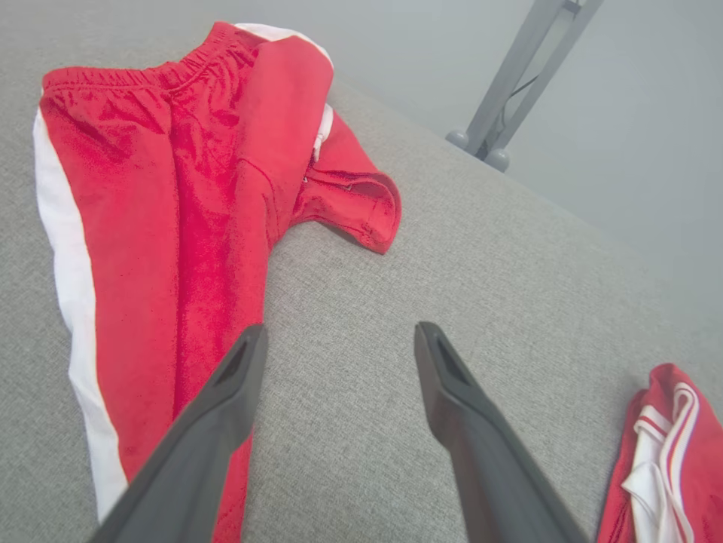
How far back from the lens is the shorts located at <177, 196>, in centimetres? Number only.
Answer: 20.3
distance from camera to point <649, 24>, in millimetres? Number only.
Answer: 459
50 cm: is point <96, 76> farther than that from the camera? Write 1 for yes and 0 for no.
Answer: 0
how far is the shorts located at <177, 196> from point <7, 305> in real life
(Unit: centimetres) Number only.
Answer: 10.3
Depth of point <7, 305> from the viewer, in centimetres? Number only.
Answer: 17.7
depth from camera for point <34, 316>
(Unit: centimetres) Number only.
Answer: 17.7
